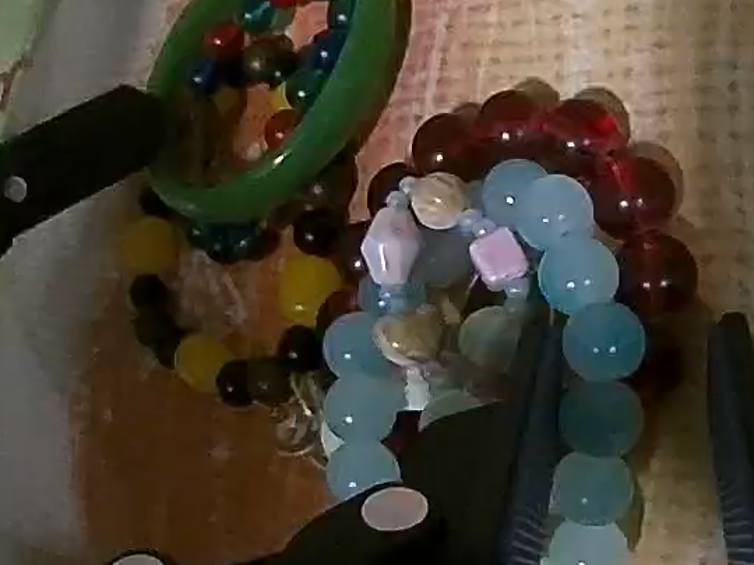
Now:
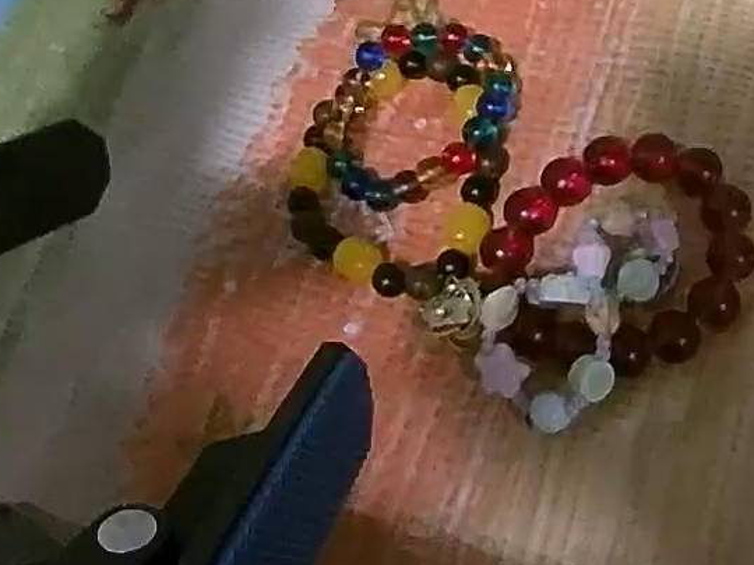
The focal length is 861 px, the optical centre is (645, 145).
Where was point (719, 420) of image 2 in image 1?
[674, 563]
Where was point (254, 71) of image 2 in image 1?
hidden
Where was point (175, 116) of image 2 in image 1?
hidden
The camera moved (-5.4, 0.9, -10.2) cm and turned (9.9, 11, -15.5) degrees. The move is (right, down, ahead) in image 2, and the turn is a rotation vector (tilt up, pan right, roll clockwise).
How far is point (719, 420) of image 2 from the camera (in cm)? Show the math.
In image 1: (674, 563)
Lens distortion: too large to triangulate
Estimated depth ~ 20.3 cm
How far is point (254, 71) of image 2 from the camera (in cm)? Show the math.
In image 1: hidden, so can't triangulate
Estimated depth ~ 28.4 cm
